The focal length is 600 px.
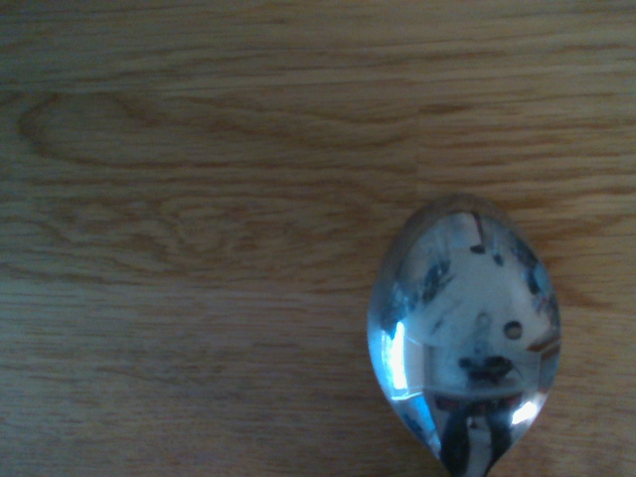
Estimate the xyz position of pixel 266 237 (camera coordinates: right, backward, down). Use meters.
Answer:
(-0.015, -0.167, 0.001)

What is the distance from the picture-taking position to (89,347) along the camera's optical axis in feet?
0.542

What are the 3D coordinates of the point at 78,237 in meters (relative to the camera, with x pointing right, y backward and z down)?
(-0.067, -0.169, 0.001)

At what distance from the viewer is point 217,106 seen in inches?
6.75

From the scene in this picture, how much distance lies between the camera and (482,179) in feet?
0.544

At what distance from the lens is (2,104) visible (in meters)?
0.174

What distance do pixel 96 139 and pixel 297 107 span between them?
58mm

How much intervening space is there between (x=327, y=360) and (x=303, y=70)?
8.1cm

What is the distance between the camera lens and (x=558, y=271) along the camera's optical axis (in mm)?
162

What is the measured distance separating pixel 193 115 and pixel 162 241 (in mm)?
37

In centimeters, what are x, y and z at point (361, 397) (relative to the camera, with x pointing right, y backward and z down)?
(1.1, -16.1, 4.4)

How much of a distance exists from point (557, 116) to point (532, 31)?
0.025 meters

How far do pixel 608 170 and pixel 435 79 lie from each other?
0.173ft

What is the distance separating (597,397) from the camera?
15.8 cm

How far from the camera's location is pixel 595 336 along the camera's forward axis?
16.0 cm

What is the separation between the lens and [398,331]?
137mm

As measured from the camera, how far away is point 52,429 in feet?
0.535
